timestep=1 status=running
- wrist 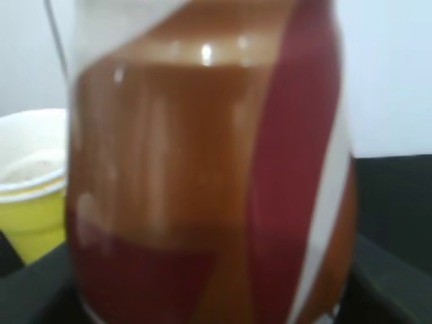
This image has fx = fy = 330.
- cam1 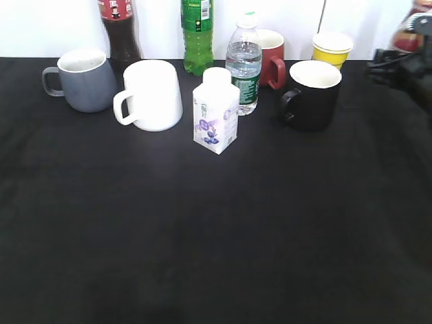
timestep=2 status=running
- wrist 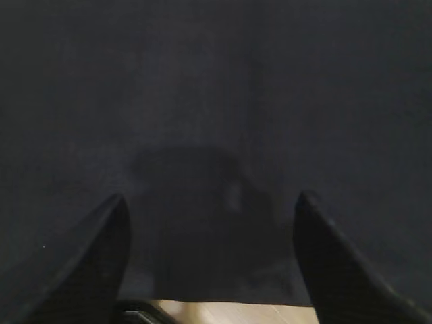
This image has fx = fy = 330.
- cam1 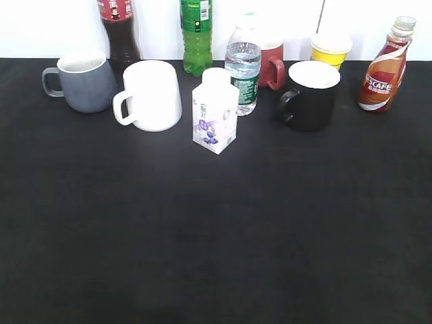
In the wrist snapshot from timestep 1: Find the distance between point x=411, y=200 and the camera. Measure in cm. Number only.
25
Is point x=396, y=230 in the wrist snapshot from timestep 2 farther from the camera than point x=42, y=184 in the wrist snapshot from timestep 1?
Yes
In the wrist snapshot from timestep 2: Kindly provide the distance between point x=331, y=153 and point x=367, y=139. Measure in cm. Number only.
3
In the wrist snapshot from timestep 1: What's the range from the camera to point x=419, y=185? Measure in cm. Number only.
26
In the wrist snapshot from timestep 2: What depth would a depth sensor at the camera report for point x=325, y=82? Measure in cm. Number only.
30
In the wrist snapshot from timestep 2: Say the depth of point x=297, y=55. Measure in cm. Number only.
31
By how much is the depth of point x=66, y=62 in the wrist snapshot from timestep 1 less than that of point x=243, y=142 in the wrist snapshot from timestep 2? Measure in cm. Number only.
5
